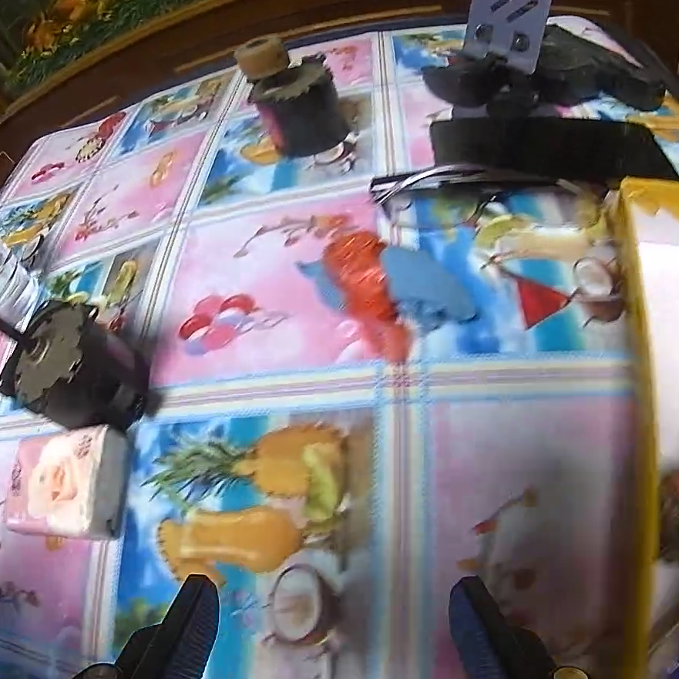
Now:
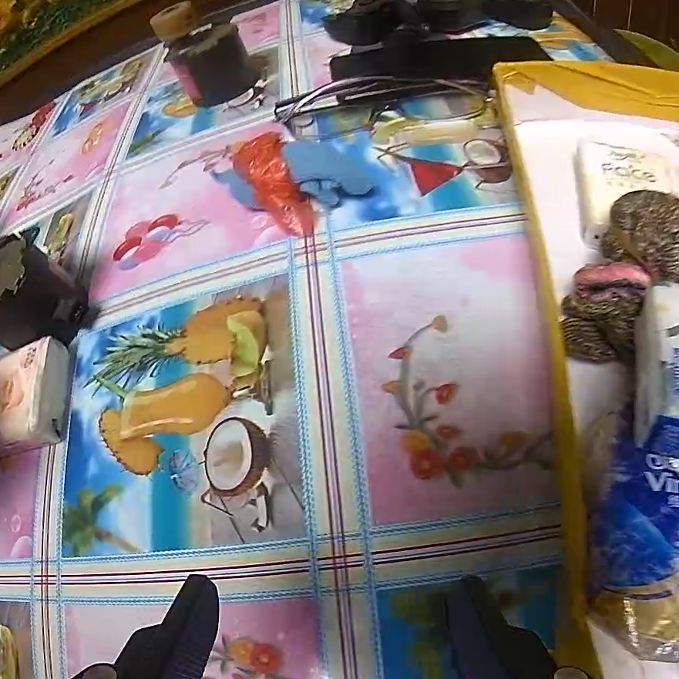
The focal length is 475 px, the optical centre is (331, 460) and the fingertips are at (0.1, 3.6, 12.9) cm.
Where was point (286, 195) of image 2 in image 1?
[380, 312]
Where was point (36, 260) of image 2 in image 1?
[95, 339]
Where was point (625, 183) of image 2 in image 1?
out of view
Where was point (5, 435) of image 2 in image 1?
[55, 525]
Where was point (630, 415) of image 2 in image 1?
out of view
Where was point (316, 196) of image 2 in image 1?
[412, 315]
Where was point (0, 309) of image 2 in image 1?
[53, 394]
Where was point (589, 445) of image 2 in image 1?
[652, 652]
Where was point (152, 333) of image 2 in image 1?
[220, 444]
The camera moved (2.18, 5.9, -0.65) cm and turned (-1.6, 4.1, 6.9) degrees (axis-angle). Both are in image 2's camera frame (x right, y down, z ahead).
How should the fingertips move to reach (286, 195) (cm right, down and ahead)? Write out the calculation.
Match in image 1: (380, 312)
Lens distortion: too large to triangulate
Estimated depth ≈ 20.9 cm
Right of the camera ≈ -2.2 cm
Down from the camera ≈ -13.2 cm
Offset = (right, down, depth) - fingertips = (-2.2, -13.2, 20.9) - (0.1, 3.6, 12.9) = (-2.3, -16.8, 8.0) cm
Between the fingers? no
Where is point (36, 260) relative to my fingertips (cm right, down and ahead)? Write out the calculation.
Match in image 1: (95, 339)
Lens distortion: too large to triangulate
Estimated depth ≈ 20.3 cm
Right of the camera ≈ -15.9 cm
Down from the camera ≈ -10.8 cm
Offset = (right, down, depth) - fingertips = (-15.9, -10.8, 20.3) - (0.1, 3.6, 12.9) = (-16.0, -14.4, 7.4) cm
Between the fingers? no
